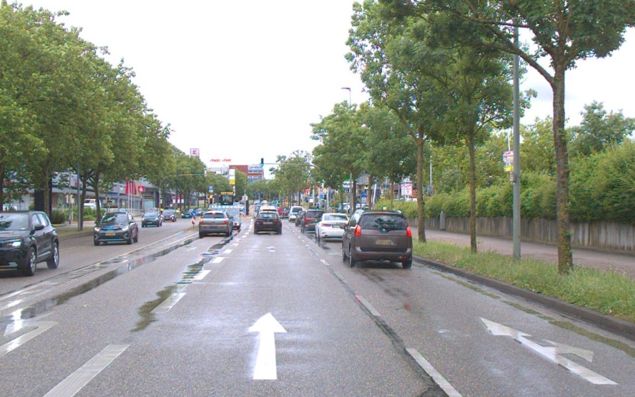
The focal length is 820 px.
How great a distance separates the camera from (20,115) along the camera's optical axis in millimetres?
37131

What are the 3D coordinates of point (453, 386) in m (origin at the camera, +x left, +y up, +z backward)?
(-1.21, -1.61, -7.36)

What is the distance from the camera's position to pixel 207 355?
346 inches

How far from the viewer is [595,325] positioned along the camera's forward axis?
1202 centimetres

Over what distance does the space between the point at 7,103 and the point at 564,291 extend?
30.7 meters

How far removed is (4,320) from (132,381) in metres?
5.02

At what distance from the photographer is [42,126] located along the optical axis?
45.1 metres

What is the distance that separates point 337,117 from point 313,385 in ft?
140

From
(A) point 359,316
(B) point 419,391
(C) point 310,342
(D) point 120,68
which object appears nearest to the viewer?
(B) point 419,391

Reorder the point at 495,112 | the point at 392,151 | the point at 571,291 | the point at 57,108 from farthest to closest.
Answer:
the point at 57,108, the point at 392,151, the point at 495,112, the point at 571,291

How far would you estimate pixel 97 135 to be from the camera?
4354 centimetres

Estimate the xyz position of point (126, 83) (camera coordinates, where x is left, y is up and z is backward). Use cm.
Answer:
(1259, 725, -5379)

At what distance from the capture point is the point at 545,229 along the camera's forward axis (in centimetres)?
3509

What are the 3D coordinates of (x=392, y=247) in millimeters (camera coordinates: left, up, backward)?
(-2101, -1313, -23041)

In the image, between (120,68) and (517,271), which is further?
(120,68)

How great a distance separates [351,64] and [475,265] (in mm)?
13660

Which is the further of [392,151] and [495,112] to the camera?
[392,151]

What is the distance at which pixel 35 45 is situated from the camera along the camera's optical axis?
40210 mm

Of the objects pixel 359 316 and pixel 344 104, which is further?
pixel 344 104

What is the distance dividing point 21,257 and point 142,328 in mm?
10106

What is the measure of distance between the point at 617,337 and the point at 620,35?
28.9 feet

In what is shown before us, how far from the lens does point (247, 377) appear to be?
7586 mm

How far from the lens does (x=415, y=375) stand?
7.88 metres
